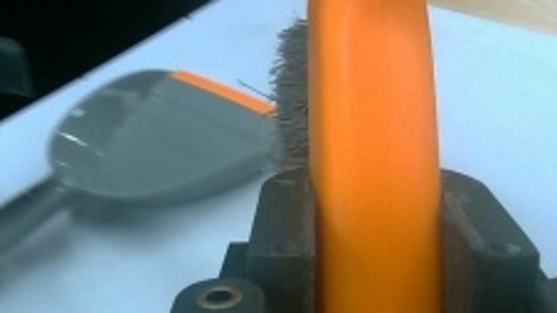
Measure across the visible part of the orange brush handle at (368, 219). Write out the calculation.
Physical span: about 1.8 cm
Edges: (320, 219), (435, 219)
Span in pixels = 435 - 320 = 115 px
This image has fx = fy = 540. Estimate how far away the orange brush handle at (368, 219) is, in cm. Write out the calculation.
Depth = focal length * physical span / span in pixels = 540 * 1.8 / 115 = 8.5 cm
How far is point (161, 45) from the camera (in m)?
0.52
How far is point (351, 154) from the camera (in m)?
0.08
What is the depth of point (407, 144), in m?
0.08
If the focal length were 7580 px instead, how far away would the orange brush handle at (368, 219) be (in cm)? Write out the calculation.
Depth = focal length * physical span / span in pixels = 7580 * 1.8 / 115 = 118.6 cm
